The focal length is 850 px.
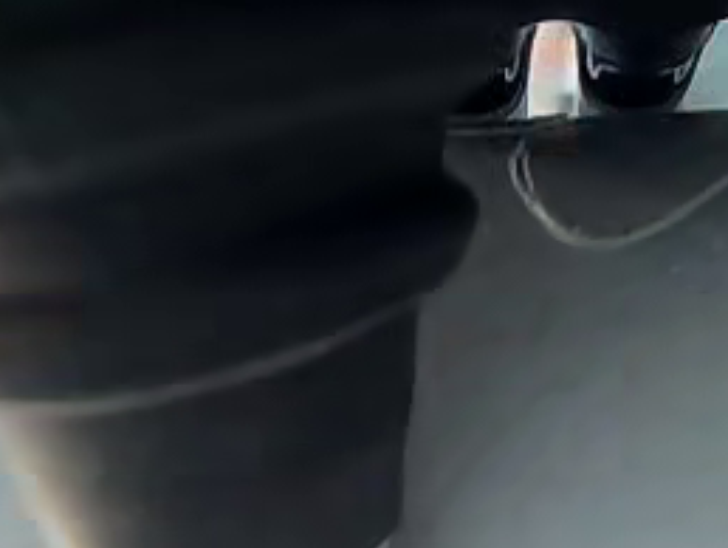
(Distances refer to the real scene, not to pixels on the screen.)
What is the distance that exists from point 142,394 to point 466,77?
0.103ft

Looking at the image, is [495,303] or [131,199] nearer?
[131,199]

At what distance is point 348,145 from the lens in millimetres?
59

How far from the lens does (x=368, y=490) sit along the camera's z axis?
0.07 meters

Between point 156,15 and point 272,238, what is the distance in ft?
0.05

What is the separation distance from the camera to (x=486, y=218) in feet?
0.30

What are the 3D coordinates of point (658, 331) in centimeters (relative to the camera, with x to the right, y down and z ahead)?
(3.0, 0.6, 8.5)

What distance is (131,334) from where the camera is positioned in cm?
5.8

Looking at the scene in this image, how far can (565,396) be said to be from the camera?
85mm

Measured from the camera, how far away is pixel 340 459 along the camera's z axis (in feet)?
0.22

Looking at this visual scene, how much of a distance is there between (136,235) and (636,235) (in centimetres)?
5.2

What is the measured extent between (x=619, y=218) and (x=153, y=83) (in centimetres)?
5.2

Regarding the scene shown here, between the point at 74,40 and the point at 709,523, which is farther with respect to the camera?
the point at 709,523

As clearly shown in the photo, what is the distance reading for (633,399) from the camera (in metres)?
0.08

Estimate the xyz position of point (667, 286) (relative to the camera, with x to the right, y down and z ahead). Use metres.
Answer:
(0.031, 0.001, 0.086)

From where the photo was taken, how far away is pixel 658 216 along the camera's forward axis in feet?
0.29

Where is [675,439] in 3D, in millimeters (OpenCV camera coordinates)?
(31, 16, 83)

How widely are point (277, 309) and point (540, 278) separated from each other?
0.04 m

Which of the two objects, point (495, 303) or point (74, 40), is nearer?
point (74, 40)

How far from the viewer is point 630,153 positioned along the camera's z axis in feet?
0.30

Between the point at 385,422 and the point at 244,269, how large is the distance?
0.02m
